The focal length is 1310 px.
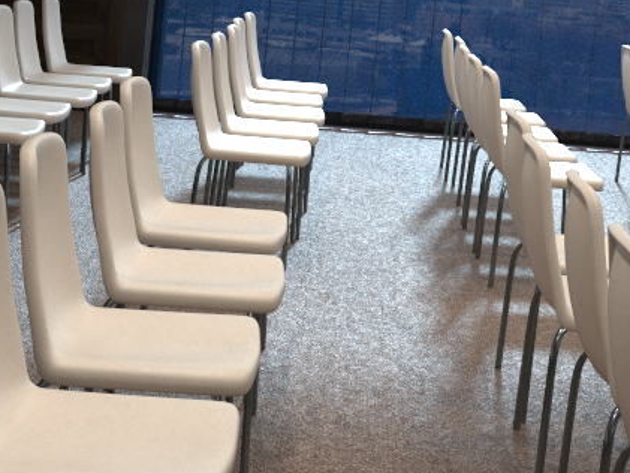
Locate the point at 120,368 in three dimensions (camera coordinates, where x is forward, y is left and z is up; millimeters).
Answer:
(2907, 397, -259)

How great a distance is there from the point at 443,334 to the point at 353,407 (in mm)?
880

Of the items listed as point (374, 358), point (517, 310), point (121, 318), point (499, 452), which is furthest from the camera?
point (517, 310)

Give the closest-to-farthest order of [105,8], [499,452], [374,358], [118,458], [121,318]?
[118,458] → [121,318] → [499,452] → [374,358] → [105,8]

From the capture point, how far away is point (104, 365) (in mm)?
2910

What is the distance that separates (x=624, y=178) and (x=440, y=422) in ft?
16.1

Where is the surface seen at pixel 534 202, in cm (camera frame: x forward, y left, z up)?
(356, -59, 9)

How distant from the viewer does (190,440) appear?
2.58m

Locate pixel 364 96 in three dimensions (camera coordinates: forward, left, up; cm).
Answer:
(989, -36, 103)

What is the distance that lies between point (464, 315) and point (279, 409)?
132 cm

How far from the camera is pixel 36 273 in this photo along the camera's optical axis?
113 inches

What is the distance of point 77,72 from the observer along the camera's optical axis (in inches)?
315

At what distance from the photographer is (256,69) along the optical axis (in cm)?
836

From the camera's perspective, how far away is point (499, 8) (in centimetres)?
970

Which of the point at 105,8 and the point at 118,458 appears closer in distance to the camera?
the point at 118,458

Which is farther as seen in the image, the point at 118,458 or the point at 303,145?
the point at 303,145

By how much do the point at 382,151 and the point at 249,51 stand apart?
4.64ft

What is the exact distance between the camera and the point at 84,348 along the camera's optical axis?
307 centimetres

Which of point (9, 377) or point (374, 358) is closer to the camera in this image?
point (9, 377)

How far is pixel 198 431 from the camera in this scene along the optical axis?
2617 millimetres

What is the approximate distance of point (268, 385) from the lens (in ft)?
14.2

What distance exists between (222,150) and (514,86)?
15.1 feet

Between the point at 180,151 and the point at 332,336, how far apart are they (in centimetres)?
373
